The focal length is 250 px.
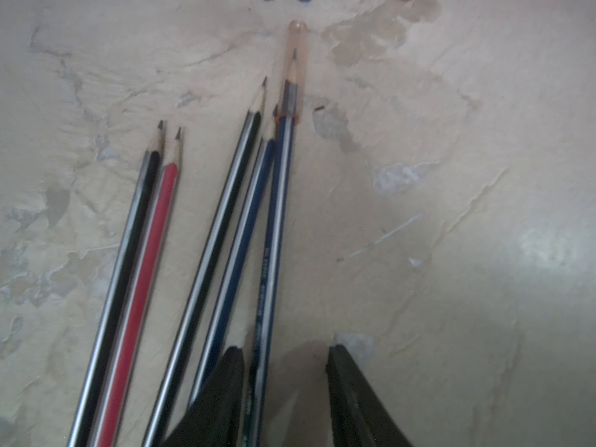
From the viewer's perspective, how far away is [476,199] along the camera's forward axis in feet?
0.356

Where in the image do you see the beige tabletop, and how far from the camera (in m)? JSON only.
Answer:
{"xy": [455, 200], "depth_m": 0.109}

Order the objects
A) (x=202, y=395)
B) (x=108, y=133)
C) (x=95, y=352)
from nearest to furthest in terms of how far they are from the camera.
(x=202, y=395) < (x=95, y=352) < (x=108, y=133)

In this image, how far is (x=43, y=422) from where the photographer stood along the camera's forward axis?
4.06 inches

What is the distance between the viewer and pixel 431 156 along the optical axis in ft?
0.370

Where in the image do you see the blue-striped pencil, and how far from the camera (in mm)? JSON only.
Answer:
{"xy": [278, 232], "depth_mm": 107}

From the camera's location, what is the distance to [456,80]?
11.9 centimetres

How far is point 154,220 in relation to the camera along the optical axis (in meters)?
0.110

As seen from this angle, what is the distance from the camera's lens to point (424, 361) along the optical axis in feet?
0.325

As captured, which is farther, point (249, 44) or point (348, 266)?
point (249, 44)

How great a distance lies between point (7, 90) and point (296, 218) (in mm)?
183

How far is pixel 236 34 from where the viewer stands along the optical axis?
13.1cm

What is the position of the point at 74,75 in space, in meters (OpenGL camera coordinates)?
(-0.126, 0.078, -0.134)

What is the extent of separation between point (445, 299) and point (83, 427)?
0.152 m

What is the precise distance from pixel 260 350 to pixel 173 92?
0.409ft

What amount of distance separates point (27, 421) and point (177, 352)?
0.247ft

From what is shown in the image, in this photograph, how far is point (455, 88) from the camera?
0.387 ft

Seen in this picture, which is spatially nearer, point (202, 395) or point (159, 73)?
point (202, 395)

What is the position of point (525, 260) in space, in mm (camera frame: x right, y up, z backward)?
(89, -13, -103)
